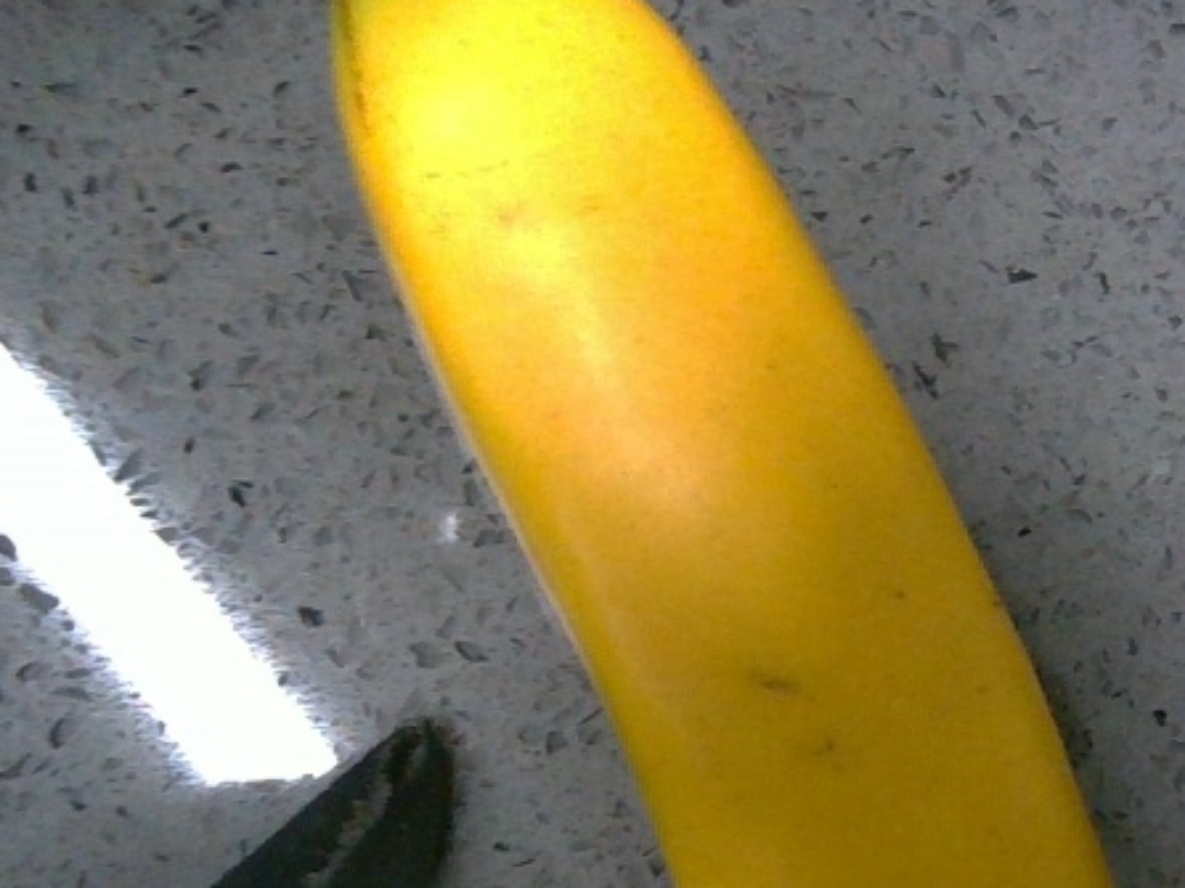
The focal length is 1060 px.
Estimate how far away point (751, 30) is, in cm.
12.1
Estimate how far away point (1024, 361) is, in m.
0.128
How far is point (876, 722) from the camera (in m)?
0.082
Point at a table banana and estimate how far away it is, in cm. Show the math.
Location: (698, 444)
Endpoints: (547, 588), (916, 434)
Apparent size = sqrt((916 - 547)^2 + (588 - 434)^2) = 400 px
Real size ≈ 3.3 cm
Depth = focal length * real size / apparent size = 1060 * 3.3 / 400 = 8.7 cm
